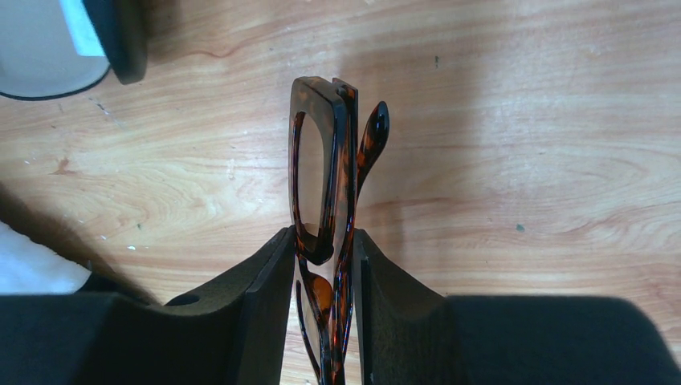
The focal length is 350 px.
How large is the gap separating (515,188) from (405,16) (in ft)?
0.274

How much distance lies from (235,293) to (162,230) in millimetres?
182

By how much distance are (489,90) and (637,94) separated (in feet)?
0.158

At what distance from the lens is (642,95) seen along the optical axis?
0.119 m

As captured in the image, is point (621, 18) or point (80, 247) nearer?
point (621, 18)

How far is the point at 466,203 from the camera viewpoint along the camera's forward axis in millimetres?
156

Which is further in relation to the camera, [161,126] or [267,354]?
[161,126]

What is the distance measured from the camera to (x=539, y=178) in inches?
5.57

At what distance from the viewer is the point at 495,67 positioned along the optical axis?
0.129 metres

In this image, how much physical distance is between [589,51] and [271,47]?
0.123m

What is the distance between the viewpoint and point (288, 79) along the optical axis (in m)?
0.157

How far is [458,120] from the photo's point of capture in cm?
14.2

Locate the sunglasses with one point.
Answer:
(321, 160)

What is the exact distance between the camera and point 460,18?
12.6 centimetres

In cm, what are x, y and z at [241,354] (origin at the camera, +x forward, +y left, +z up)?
(6.4, 1.8, -3.1)

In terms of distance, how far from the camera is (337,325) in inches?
5.12

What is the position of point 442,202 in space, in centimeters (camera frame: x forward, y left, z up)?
(16.0, -4.8, -0.6)
